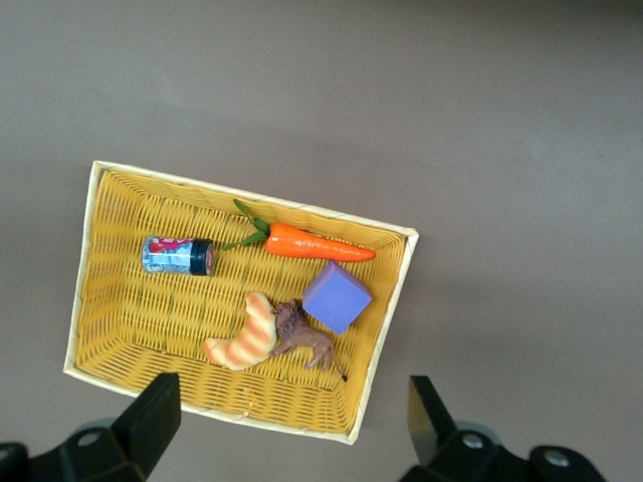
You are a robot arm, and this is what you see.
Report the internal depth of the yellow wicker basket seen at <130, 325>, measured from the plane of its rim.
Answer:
6.4 cm
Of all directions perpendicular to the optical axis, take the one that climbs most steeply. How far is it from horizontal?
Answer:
8 degrees
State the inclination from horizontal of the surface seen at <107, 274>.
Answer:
72 degrees
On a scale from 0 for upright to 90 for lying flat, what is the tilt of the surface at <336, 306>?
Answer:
89 degrees
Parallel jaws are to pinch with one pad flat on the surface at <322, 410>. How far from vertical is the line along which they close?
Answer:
67 degrees
